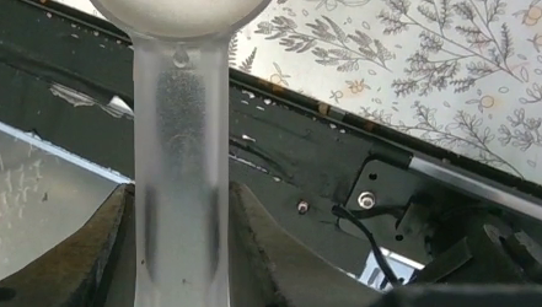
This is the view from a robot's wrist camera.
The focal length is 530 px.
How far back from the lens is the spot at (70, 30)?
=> 18.0 inches
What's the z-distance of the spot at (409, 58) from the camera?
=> 16.8 inches
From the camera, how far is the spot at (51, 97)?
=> 18.8 inches
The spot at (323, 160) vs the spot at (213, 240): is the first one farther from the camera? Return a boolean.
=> True
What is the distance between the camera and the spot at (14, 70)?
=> 18.6 inches
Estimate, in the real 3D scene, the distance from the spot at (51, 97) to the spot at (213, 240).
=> 15.7 inches
